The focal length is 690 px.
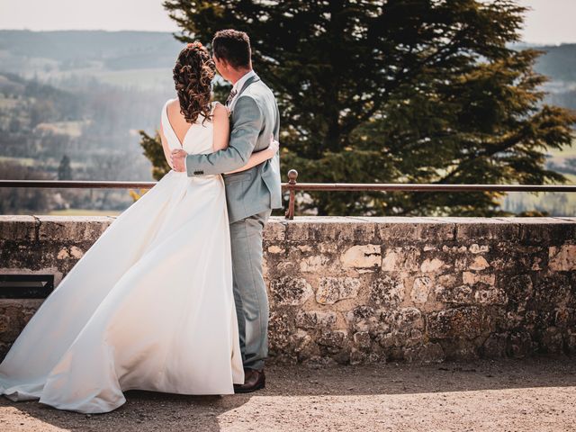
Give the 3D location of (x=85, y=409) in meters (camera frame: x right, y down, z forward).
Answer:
(-0.94, 0.90, 3.18)

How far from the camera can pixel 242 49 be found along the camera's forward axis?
11.8ft

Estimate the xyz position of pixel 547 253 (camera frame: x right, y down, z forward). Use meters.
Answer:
(1.78, 0.26, 4.70)

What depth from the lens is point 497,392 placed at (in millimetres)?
3932

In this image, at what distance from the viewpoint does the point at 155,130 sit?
18156 millimetres

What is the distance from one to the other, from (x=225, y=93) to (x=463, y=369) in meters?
13.9

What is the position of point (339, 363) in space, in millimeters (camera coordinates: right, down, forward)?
(334, 949, 4418)

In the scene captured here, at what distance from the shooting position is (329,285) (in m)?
4.39

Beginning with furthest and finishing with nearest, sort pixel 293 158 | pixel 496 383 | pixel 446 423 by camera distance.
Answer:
pixel 293 158, pixel 496 383, pixel 446 423

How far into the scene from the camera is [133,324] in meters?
3.34

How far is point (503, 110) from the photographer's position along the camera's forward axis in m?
19.0

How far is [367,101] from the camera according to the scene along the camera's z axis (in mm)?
18531

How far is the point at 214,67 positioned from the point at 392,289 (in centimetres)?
186

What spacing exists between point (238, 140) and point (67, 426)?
1.57 meters

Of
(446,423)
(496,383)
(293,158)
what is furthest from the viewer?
(293,158)

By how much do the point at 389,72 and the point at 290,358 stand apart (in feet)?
49.1

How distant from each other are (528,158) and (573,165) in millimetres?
21435

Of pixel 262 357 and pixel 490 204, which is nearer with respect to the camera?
pixel 262 357

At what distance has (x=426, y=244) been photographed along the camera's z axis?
177 inches

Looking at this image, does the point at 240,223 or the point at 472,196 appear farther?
the point at 472,196

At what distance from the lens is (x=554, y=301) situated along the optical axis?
471cm

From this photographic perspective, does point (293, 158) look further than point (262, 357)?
Yes

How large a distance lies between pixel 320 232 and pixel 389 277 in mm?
543
